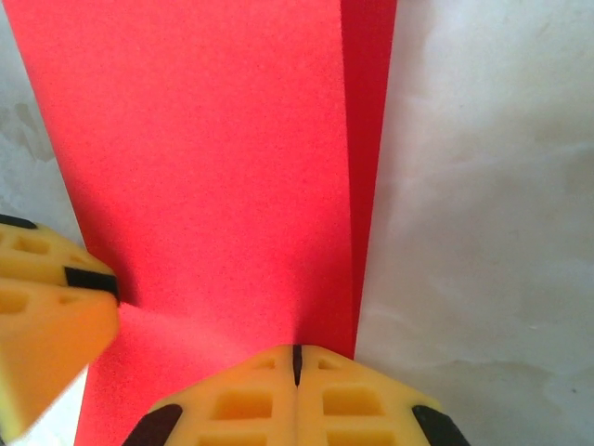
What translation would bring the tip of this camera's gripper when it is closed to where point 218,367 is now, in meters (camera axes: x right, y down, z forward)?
(-0.025, 0.008, 0.018)

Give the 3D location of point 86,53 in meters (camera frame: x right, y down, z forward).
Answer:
(-0.062, -0.051, 0.107)

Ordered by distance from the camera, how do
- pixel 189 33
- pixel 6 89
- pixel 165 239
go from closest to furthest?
pixel 189 33, pixel 165 239, pixel 6 89

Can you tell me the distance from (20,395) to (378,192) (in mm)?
101

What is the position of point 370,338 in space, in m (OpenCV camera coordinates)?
(0.017, 0.025, 0.083)

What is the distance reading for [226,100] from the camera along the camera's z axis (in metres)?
0.087

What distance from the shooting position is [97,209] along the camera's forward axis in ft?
0.398

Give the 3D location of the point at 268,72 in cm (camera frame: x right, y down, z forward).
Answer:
(-0.6, -3.4, 8.0)

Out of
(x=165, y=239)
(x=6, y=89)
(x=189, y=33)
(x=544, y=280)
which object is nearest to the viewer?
(x=544, y=280)

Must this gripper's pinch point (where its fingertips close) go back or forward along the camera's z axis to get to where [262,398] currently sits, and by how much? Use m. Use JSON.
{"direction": "back", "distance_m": 0.023}

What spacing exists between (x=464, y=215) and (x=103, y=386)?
0.499ft

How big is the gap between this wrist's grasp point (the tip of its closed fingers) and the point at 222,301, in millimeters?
28

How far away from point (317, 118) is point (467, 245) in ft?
0.128

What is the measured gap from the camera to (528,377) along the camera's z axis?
0.224ft

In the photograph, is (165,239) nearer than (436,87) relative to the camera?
No

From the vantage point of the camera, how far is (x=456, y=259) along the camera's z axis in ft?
0.229

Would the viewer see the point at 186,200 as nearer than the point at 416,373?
No

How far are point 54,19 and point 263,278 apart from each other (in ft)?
0.327

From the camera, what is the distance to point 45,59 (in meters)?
0.116

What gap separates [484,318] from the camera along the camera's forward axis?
70 mm

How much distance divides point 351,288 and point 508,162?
0.132 feet

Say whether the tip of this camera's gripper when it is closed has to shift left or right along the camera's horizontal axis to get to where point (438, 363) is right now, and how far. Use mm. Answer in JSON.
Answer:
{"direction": "right", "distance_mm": 29}

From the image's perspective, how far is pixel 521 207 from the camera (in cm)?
6.3

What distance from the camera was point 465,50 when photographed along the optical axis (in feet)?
0.201

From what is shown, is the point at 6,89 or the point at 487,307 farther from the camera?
the point at 6,89

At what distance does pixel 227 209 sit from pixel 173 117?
0.029 metres

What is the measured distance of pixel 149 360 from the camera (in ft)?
0.419
